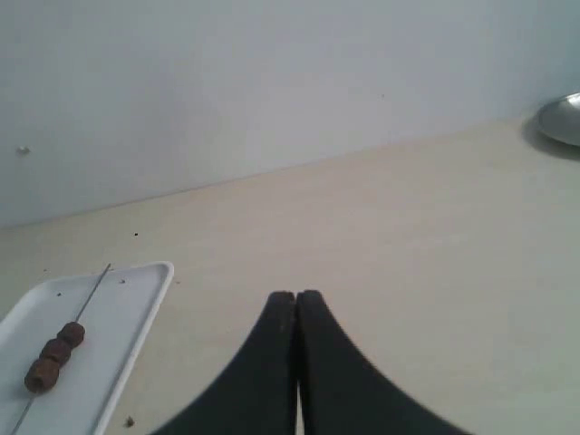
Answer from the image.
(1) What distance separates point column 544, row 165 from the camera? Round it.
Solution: 53 centimetres
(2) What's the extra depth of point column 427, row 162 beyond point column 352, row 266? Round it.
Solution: 15 centimetres
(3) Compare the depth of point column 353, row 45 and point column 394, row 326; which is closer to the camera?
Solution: point column 394, row 326
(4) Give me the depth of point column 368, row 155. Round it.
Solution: 66 centimetres
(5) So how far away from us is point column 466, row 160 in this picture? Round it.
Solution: 58 centimetres
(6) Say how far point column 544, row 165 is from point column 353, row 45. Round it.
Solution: 28 centimetres
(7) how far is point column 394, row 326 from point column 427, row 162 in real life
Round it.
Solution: 30 centimetres
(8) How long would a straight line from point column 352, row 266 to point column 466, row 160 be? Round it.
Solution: 24 centimetres
